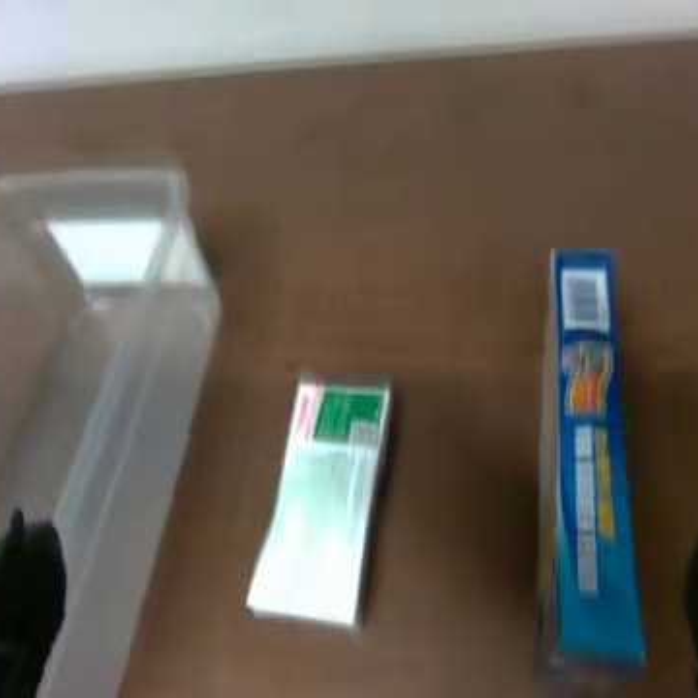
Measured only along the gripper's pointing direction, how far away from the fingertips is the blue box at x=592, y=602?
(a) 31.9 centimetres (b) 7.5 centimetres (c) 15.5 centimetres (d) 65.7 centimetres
b
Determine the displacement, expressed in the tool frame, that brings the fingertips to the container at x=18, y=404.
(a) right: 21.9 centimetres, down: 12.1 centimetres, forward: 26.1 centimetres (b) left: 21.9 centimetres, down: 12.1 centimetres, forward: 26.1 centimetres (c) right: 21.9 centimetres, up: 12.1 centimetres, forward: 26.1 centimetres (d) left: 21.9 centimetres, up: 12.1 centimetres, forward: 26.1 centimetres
b
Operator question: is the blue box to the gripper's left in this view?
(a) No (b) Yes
a
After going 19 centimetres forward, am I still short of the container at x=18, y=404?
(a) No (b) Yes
b
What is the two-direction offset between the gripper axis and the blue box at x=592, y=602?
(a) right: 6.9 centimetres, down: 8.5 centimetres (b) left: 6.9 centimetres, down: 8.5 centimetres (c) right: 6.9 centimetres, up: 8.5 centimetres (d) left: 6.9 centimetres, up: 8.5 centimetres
a
